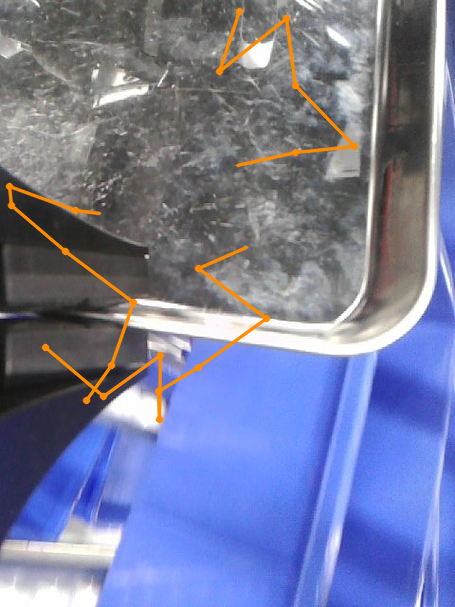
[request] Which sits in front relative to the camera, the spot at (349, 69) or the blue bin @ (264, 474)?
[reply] spot at (349, 69)
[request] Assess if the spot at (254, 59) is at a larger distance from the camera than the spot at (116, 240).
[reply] Yes
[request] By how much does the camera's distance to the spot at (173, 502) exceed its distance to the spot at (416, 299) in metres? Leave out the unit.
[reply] 0.229
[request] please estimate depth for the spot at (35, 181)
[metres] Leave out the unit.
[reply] 0.151
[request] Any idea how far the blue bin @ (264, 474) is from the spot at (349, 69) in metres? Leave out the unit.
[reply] 0.266
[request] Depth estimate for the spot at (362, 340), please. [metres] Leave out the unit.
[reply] 0.139
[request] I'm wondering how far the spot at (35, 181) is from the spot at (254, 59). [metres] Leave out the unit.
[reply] 0.079
